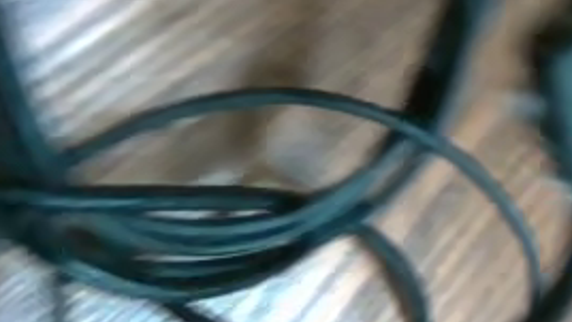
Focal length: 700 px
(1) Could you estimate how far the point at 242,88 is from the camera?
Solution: Seen from the camera, the point at 242,88 lies at a depth of 16.5 centimetres.
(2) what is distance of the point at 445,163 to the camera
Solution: In camera coordinates, the point at 445,163 has a depth of 19.9 centimetres.
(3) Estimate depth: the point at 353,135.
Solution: From the look of it, the point at 353,135 is 18.2 centimetres from the camera.
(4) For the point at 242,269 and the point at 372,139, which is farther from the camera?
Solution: Out of the point at 242,269 and the point at 372,139, the one further from the camera is the point at 372,139.
